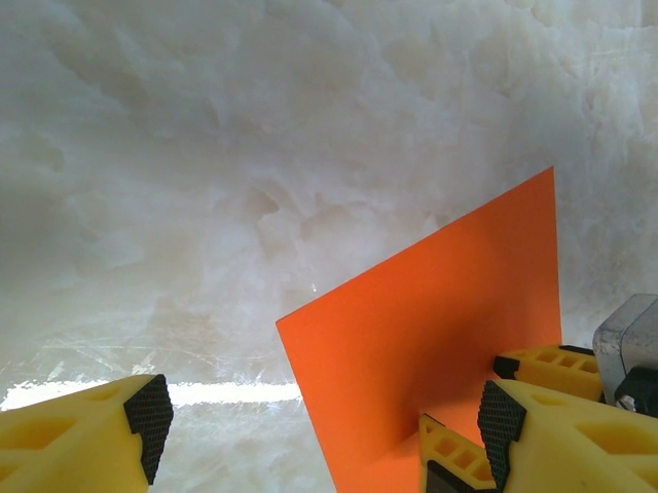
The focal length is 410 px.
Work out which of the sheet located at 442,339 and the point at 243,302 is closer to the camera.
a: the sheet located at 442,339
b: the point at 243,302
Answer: b: the point at 243,302
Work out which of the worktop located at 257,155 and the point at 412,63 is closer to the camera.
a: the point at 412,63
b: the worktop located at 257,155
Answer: b: the worktop located at 257,155
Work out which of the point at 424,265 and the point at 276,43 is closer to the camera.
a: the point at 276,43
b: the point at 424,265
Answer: a: the point at 276,43
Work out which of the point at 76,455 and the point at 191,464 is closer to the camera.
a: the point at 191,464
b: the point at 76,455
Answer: b: the point at 76,455
